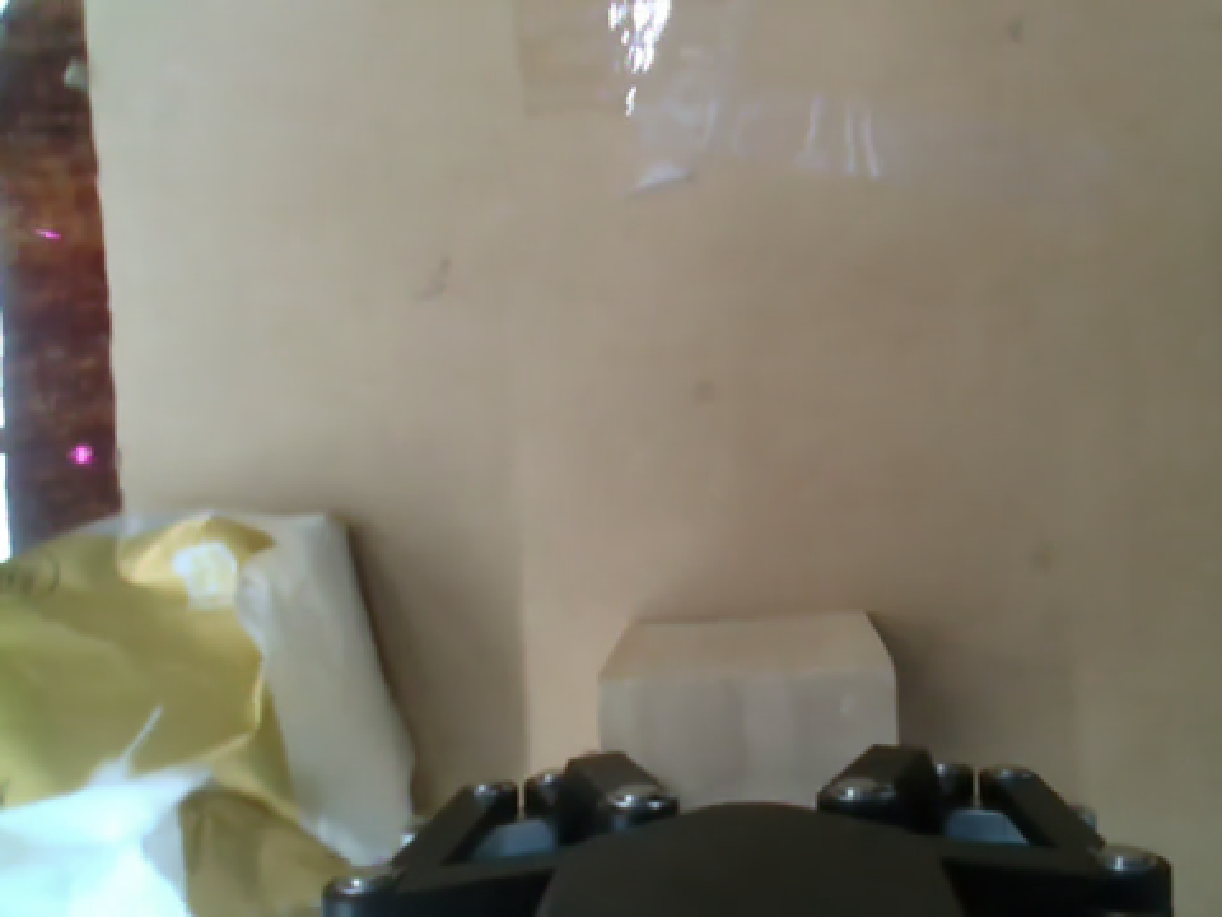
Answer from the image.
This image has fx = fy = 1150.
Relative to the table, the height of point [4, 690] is 5.6 cm.
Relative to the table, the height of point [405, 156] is 0.0 cm.
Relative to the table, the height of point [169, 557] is 3.0 cm.
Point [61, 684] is 5.3 cm above the table.
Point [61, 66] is 0.0 cm above the table.
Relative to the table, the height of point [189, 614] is 3.8 cm.
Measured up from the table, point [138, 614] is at 3.8 cm.
